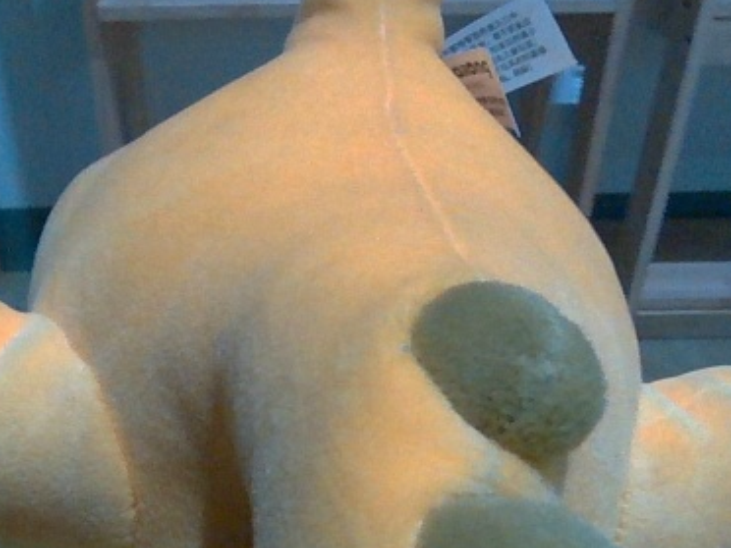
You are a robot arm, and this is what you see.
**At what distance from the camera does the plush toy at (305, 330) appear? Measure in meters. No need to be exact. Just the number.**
0.08

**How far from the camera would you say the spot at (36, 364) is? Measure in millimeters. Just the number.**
115

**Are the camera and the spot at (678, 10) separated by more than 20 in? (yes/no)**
yes

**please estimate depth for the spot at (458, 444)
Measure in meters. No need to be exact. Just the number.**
0.06

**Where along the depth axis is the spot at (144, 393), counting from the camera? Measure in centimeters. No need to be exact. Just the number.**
11

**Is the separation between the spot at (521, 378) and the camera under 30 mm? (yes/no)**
no

